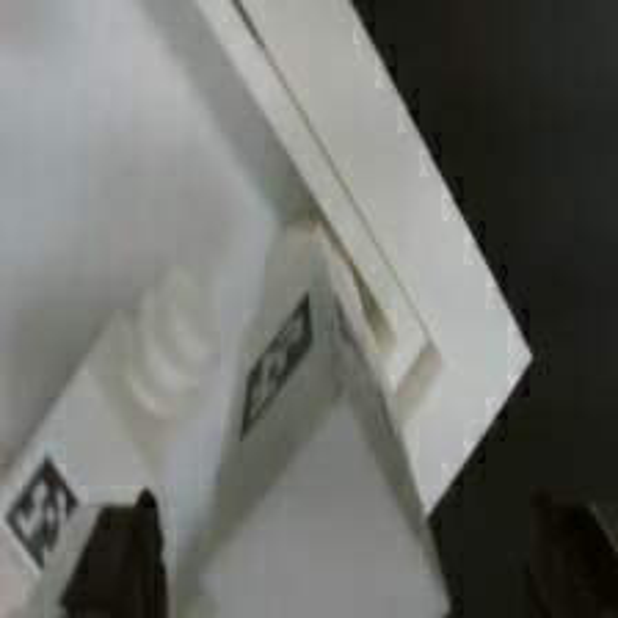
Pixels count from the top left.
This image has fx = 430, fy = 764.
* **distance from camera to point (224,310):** 6.4 inches
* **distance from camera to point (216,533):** 3.2 inches
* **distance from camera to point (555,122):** 6.1 inches
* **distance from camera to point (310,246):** 5.3 inches
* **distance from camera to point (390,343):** 5.5 inches
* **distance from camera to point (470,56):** 5.9 inches
